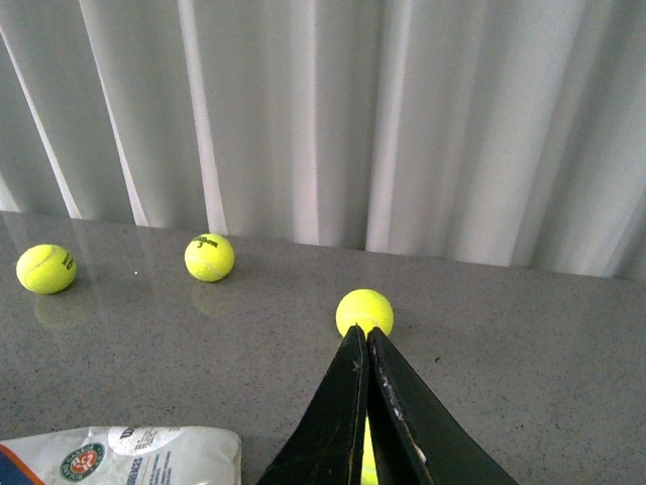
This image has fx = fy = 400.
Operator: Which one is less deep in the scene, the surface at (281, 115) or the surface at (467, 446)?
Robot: The surface at (467, 446) is closer to the camera.
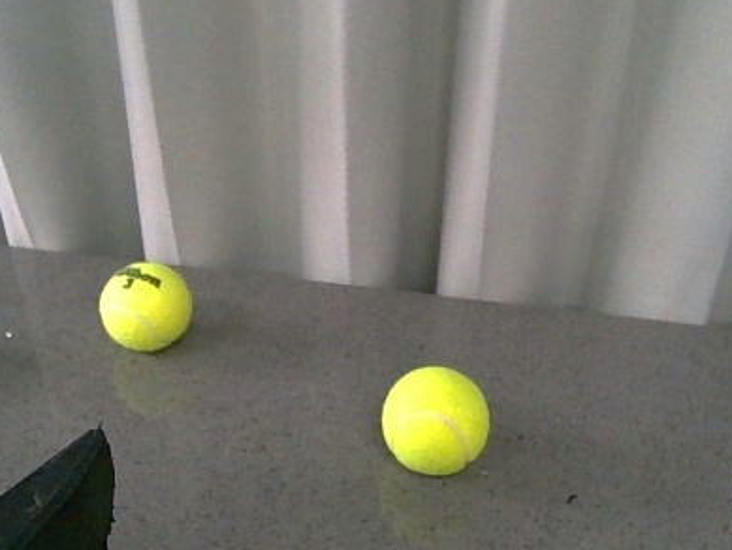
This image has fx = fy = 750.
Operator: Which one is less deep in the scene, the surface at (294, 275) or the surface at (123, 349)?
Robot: The surface at (123, 349) is closer to the camera.
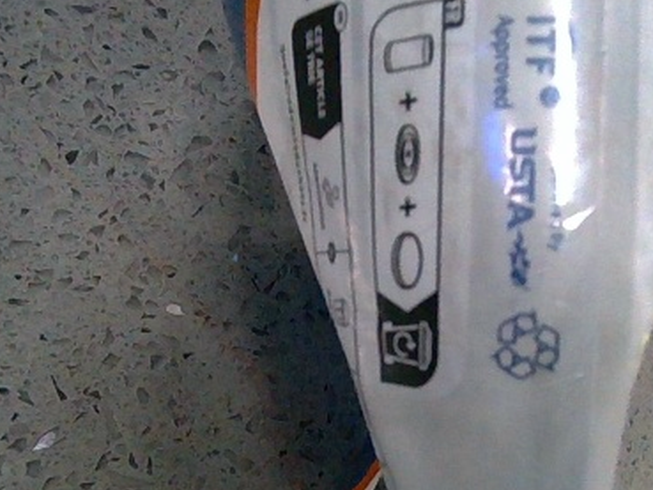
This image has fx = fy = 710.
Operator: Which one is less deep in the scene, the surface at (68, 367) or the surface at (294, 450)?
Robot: The surface at (68, 367) is closer to the camera.
